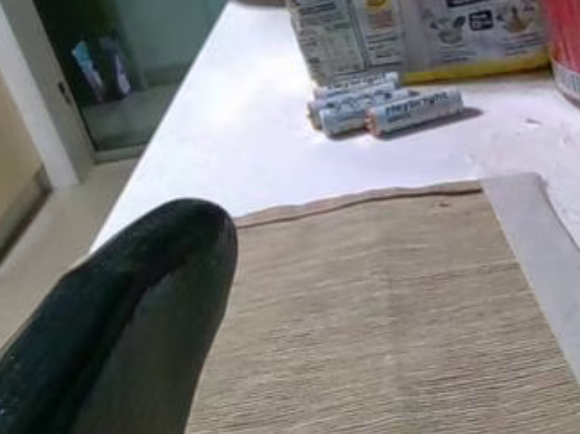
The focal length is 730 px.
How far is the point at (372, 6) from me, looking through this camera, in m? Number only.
0.362
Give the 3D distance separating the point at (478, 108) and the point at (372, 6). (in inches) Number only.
3.0
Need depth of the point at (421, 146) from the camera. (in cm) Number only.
31.7
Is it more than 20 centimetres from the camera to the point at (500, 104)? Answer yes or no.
Yes.
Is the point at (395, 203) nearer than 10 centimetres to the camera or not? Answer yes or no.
No.
